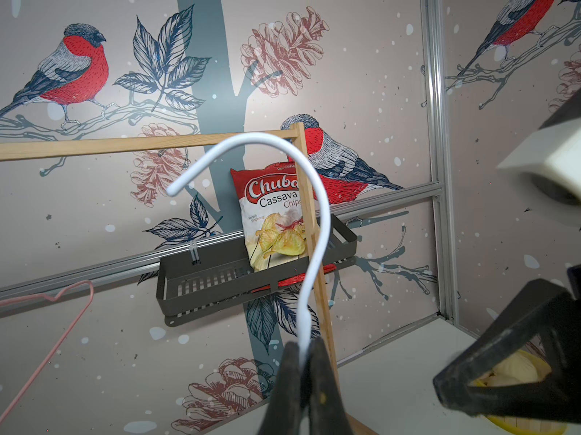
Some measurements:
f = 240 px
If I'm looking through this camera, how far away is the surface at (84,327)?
53.3 centimeters from the camera.
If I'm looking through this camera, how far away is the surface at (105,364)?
55.5 centimeters from the camera.
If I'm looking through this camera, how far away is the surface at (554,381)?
12.5 centimeters from the camera.
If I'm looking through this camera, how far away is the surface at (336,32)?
61.6 centimeters from the camera.
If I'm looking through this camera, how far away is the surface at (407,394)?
58.3 centimeters from the camera.
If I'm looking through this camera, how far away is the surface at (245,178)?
56.3 centimeters from the camera.
